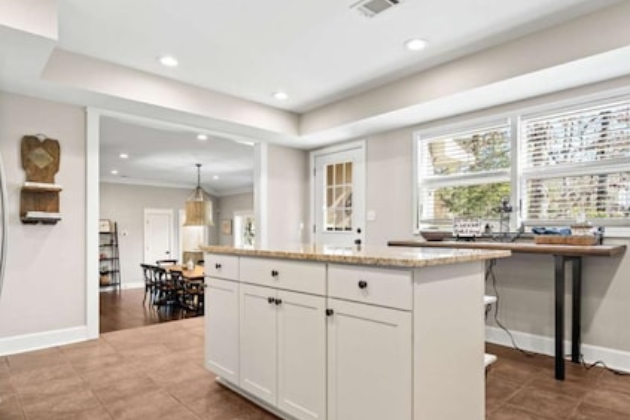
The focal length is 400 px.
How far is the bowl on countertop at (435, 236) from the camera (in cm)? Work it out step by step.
Opposite edges: (420, 235), (451, 235)
Actual size ≈ 30.6 cm
Size in pixels = 451 - 420 = 31 px
Depth = focal length · actual size / size in pixels = 400 · 30.6 / 31 = 394.8 cm
